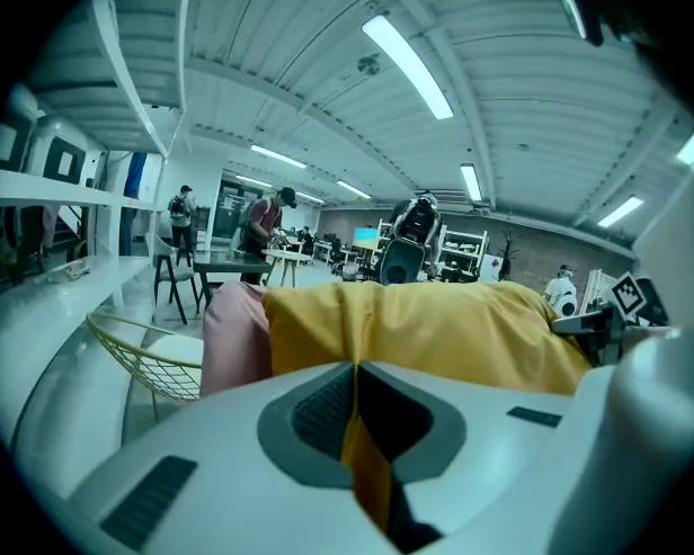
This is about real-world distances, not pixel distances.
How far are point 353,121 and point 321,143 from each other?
3.330 ft

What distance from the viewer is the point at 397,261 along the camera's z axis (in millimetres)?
1363

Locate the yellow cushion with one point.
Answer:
[430,331]

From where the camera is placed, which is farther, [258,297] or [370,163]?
[370,163]

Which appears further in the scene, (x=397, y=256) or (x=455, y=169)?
(x=455, y=169)

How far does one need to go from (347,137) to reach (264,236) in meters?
2.115

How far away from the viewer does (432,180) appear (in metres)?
3.291

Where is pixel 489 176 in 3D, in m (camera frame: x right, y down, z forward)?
(2.302, -1.657, 2.012)

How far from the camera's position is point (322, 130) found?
2379 millimetres

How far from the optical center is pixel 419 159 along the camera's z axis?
263.9cm

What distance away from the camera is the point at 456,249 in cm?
348.9

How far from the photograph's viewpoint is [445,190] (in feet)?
11.217

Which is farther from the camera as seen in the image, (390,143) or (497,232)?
(497,232)

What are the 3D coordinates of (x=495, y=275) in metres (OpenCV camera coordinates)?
(3.045, -0.048, 2.826)

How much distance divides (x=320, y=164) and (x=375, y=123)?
2.205 m

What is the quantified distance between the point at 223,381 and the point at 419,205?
1.498 meters

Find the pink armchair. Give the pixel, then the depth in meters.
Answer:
(233, 331), 0.183 meters

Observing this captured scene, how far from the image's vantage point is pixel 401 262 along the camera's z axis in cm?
135.8

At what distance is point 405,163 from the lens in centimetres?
295.9
